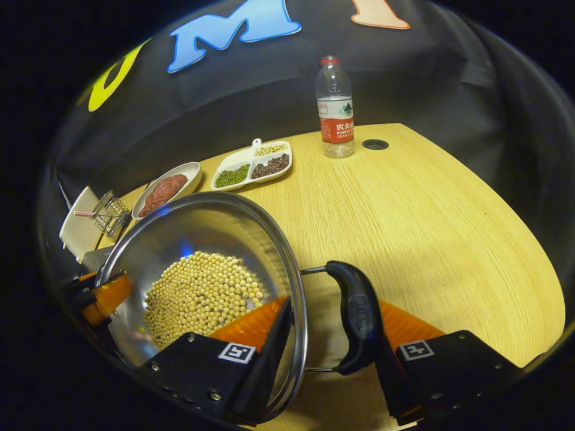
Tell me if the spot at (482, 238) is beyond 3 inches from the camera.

yes

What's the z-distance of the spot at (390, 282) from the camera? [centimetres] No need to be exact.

It's 14 centimetres away.

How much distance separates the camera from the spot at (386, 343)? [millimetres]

Around 65 millimetres.

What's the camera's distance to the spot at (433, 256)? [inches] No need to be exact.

Somewhere near 6 inches.

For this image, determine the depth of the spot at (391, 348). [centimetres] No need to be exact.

Roughly 6 centimetres from the viewpoint.

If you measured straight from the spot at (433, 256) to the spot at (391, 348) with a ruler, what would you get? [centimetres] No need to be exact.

I get 13 centimetres.

